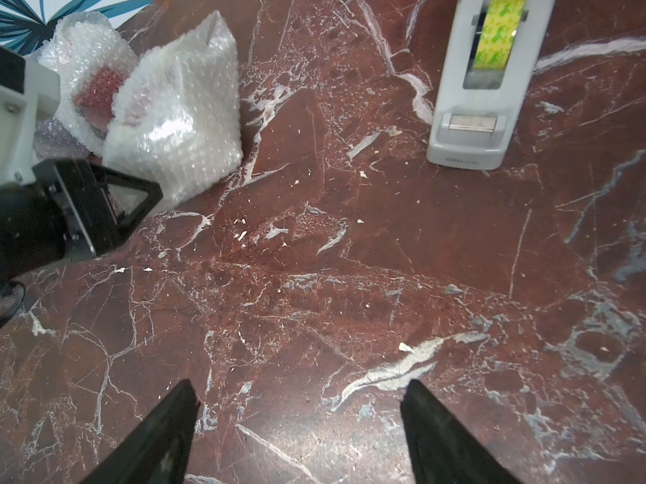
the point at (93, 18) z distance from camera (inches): 12.3
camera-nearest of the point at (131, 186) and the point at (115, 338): point at (131, 186)
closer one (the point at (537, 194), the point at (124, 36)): point at (537, 194)
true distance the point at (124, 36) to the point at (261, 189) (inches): 15.9
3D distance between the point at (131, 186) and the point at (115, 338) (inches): 8.2
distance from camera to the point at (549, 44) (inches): 8.7
